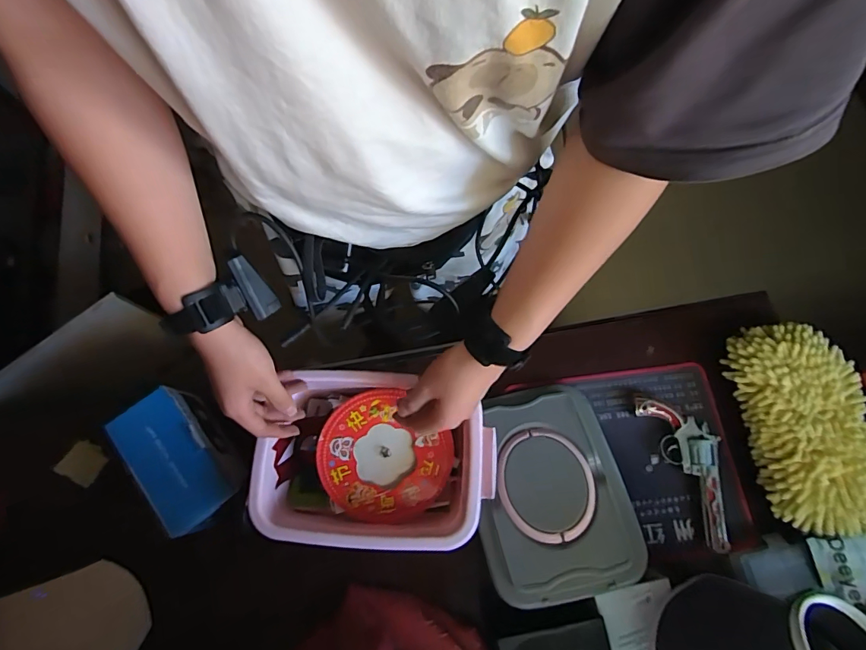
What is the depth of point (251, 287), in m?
0.42
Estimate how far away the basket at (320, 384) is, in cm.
52.0
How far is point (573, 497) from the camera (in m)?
0.54
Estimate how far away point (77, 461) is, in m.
0.60
